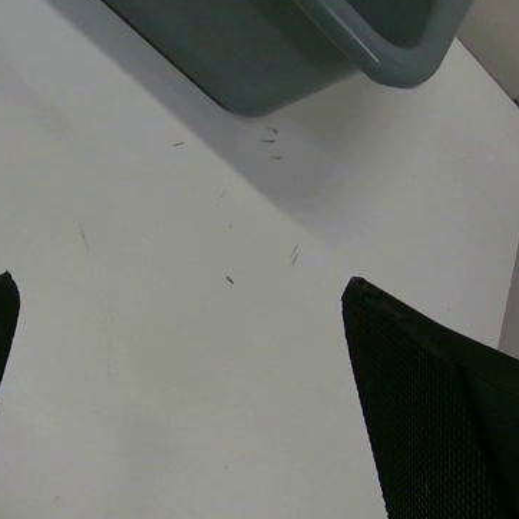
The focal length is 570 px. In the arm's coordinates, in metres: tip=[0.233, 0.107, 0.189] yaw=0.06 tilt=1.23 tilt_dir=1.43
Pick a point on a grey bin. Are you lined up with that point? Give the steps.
Grey bin: pixel (265, 9)
Going straight down, the gripper lands at: (27, 342)
Offset right in the picture ≈ 0.089 m
Offset up in the picture ≈ 0.174 m
Picture right, in the arm's axes = (cos(yaw), sin(yaw)) = (cos(0.06), sin(0.06)) = (0.998, 0.060)
Picture up, in the arm's axes = (-sin(yaw), cos(yaw)) = (-0.060, 0.998)
Move = offset right · picture right + offset up · picture up = 0.089 · (0.998, 0.060) + 0.174 · (-0.060, 0.998) = (0.078, 0.179) m
Goal = tip + move = (0.233, 0.107) + (0.078, 0.179) = (0.311, 0.286) m
Distance to move = √(0.078² + 0.179²) = 0.195 m
Lined up (within 0.02 m)? 0.195 ≥ 0.02, so no
